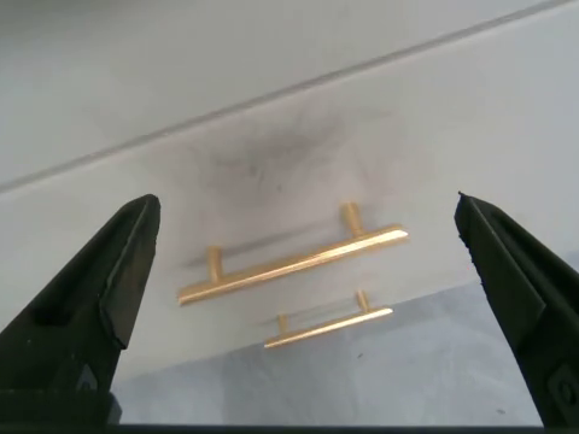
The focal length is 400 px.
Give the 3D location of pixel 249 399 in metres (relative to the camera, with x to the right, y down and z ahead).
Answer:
(-0.068, 0.308, 0.664)

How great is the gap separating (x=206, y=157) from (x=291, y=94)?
4.9cm

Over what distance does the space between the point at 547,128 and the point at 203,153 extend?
0.679ft

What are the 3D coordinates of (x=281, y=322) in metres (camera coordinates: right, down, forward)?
(-0.009, 0.119, 0.447)

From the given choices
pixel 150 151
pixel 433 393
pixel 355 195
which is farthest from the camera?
pixel 433 393

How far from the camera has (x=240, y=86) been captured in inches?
6.02

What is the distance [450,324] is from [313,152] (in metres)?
0.545

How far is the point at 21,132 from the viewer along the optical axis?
143mm

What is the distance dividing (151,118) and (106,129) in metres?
0.018

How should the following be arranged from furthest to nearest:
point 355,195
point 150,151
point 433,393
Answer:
point 433,393 → point 355,195 → point 150,151

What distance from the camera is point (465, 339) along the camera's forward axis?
0.626 metres

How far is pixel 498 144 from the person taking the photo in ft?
0.795

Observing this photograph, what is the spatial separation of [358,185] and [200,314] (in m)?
0.200

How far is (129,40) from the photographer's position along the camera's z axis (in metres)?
0.126

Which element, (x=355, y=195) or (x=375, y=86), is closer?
(x=375, y=86)

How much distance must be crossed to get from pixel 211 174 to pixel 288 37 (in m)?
0.077

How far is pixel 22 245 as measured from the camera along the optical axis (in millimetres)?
199

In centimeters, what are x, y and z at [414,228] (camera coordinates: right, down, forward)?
(9.9, 0.9, 31.6)

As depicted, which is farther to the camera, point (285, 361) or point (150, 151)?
point (285, 361)

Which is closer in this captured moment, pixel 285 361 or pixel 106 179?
pixel 106 179

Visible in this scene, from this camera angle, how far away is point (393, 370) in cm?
63.0

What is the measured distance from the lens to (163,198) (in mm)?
198

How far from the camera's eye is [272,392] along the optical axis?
660 mm
